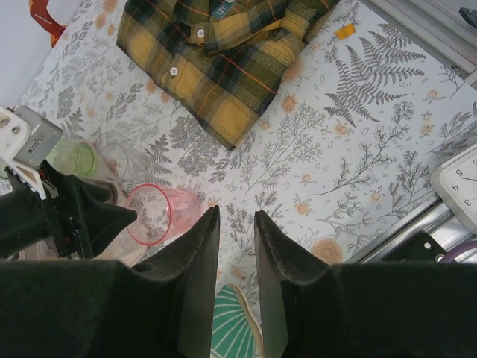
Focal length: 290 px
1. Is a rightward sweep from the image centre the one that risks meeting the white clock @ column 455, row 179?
Yes.
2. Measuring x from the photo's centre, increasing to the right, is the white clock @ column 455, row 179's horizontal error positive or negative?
Positive.
